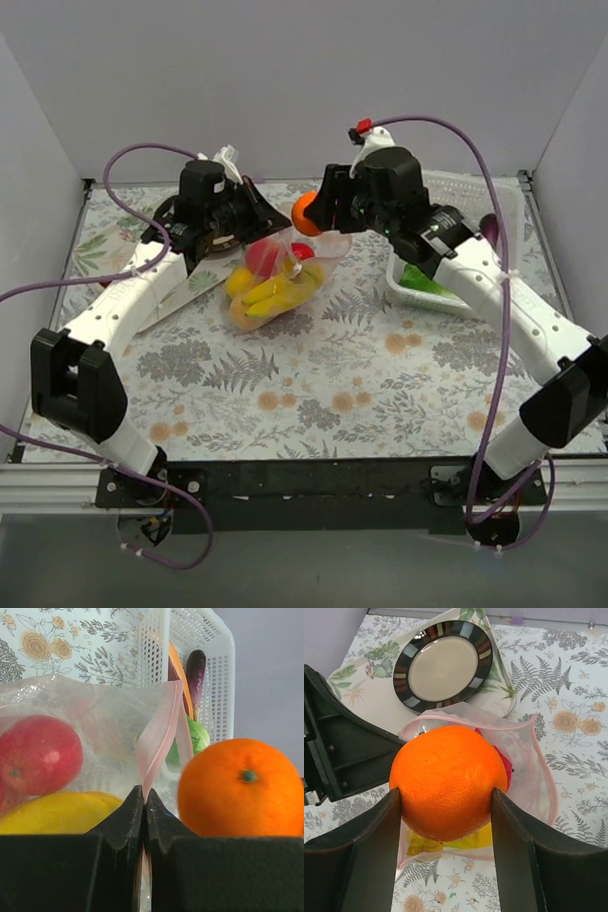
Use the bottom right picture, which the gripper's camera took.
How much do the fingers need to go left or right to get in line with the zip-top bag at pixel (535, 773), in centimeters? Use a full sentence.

With respect to the gripper tips, the lateral displacement of the zip-top bag at pixel (535, 773) is 14.6 cm right.

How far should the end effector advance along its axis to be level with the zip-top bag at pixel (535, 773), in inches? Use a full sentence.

Ignoring sideways offset, the zip-top bag at pixel (535, 773) is ahead of the fingertips along the approach axis by 7.0 in.

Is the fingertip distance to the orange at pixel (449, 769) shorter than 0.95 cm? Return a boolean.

false

